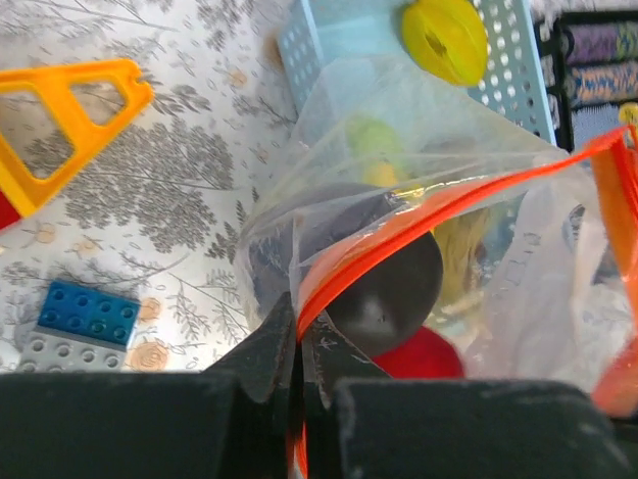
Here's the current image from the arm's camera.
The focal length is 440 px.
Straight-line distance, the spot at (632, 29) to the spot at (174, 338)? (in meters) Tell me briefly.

From the spot at (632, 29) to the spot at (174, 338) it is 0.579 meters.

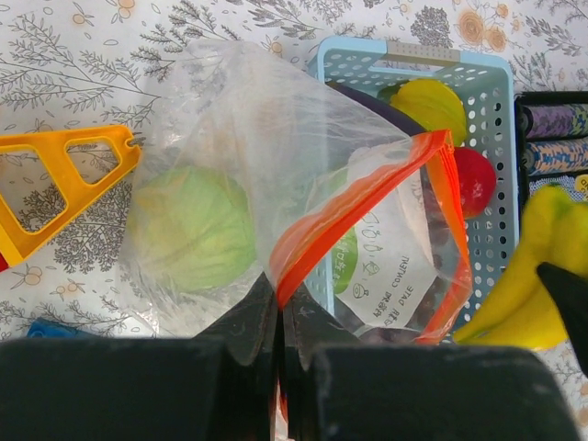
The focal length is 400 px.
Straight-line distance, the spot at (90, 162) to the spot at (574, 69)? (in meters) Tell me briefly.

From the spot at (90, 162) to the spot at (574, 69) it is 0.617 meters.

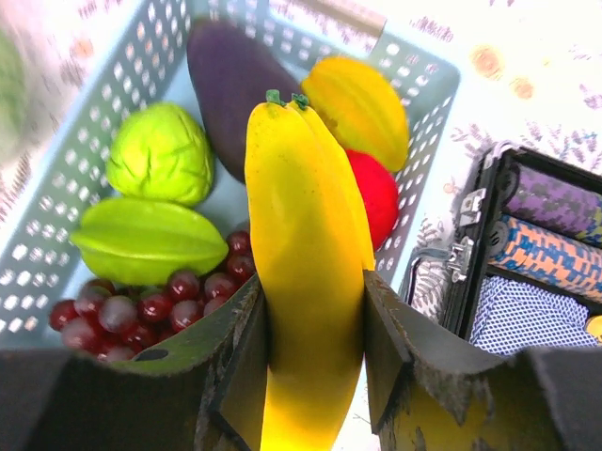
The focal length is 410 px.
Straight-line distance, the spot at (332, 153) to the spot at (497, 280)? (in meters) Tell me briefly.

From the spot at (332, 153) to the spot at (497, 280) it is 0.240 meters.

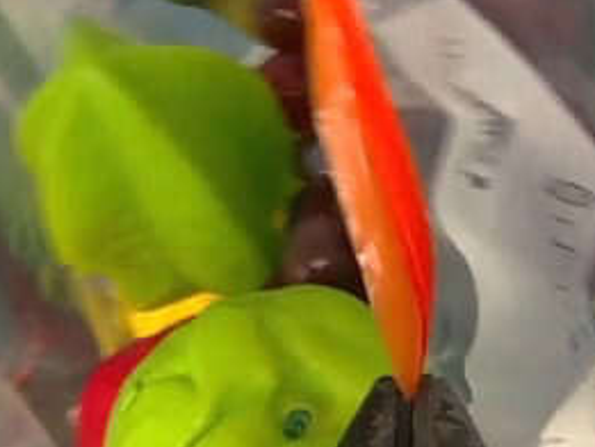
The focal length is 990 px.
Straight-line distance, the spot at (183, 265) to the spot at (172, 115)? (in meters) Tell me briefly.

From the spot at (183, 265) to the spot at (172, 115) it is 0.027 meters.

